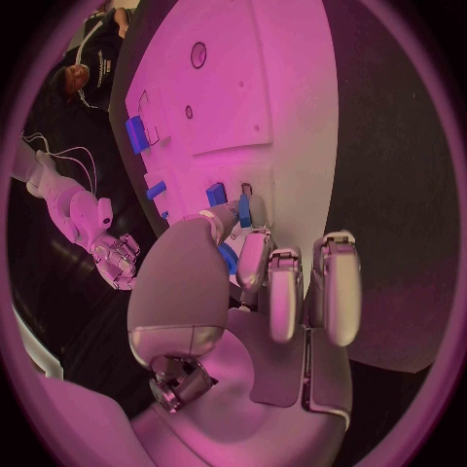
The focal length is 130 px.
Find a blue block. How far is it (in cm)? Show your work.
Position in the image: (216, 194)
Edge pixels: (207, 197), (225, 192)
Size in pixels = √((225 - 207)² + (197 - 192)²) = 19 px
Actual size ≈ 2.1 cm
Distance from the camera = focal length · actual size / size in pixels = 130 · 2.1 / 19 = 14.4 cm
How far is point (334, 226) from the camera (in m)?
0.106
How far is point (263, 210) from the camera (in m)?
0.130
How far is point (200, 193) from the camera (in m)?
0.194
